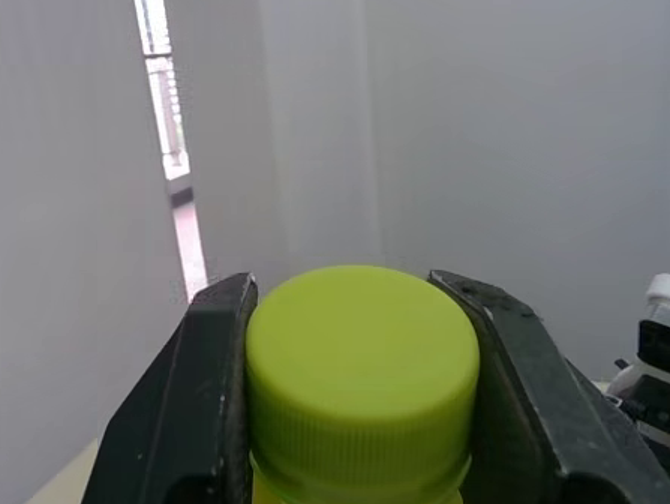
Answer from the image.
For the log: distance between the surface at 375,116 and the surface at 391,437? 909 millimeters
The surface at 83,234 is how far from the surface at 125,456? 821 millimeters
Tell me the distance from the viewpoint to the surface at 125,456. 60 millimeters
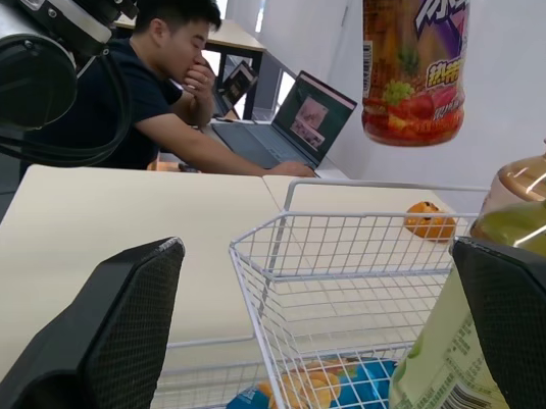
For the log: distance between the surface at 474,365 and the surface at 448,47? 149 millimeters
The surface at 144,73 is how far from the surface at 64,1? 771 millimeters
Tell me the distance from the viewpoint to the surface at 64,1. 247 millimeters
